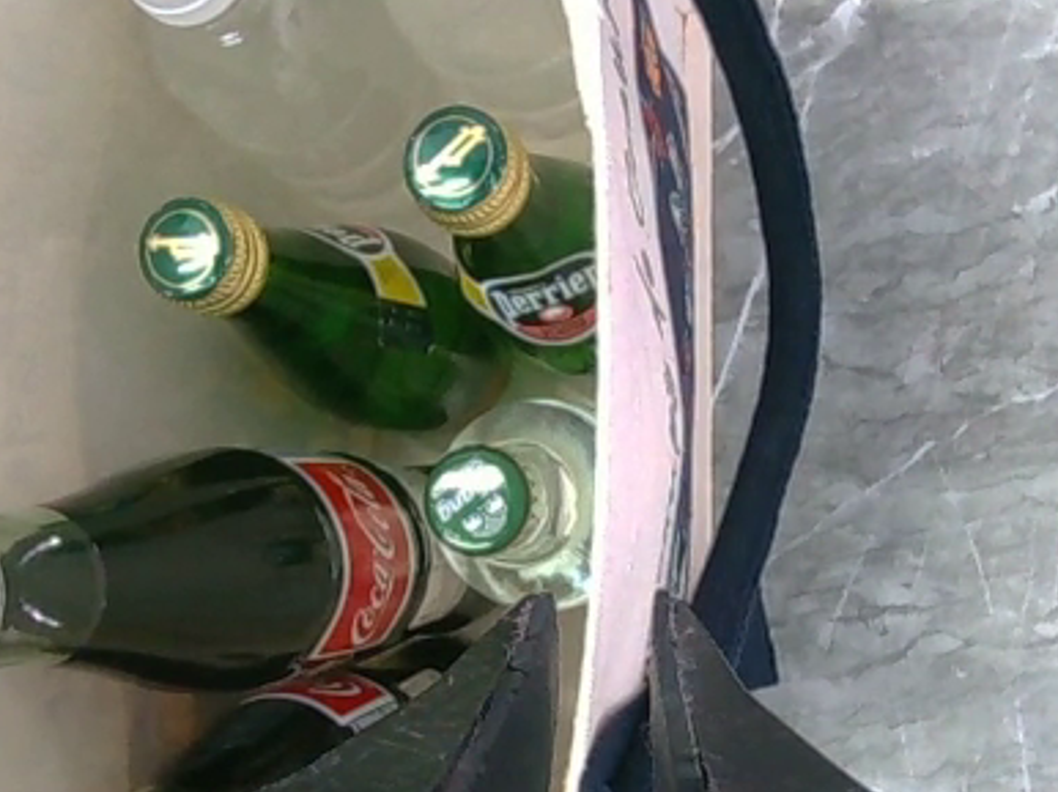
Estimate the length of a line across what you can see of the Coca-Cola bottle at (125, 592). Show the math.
Real size ≈ 4.4 cm
Endpoints: (125, 476), (126, 676)
Size in pixels = √((126 − 125)² + (676 − 476)²) = 200 px
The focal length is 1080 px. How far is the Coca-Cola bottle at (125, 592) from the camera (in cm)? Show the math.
Distance = focal length × real size / size in pixels = 1080 × 4.4 / 200 = 23.8 cm
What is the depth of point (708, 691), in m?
0.106
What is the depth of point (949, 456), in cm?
40.8
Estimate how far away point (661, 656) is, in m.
0.126
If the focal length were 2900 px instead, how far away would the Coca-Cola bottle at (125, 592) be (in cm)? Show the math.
Distance = focal length × real size / size in pixels = 2900 × 4.4 / 200 = 63.8 cm
